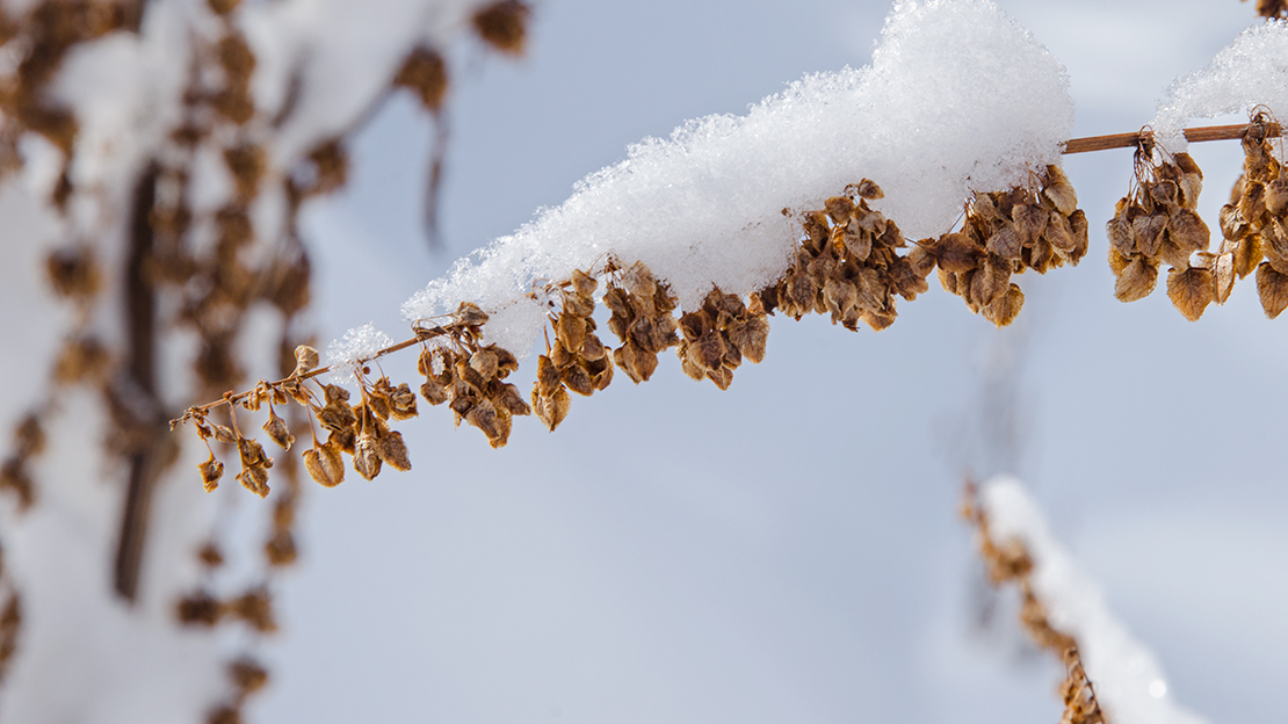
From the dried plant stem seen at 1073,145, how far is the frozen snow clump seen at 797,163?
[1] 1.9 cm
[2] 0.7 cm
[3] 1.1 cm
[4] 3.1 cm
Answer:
4
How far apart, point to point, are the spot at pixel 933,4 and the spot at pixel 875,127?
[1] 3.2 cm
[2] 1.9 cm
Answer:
2
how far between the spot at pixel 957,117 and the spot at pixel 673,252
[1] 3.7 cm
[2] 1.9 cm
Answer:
1
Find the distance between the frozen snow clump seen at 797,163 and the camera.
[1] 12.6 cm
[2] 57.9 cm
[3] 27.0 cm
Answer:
1
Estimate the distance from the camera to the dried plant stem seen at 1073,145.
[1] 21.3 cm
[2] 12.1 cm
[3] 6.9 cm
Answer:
2
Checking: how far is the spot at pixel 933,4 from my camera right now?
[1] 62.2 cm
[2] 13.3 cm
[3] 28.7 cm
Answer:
2
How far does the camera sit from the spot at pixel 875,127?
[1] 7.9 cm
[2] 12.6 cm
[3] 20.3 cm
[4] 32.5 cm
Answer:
2
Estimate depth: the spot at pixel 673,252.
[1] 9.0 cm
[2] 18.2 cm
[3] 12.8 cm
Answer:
3
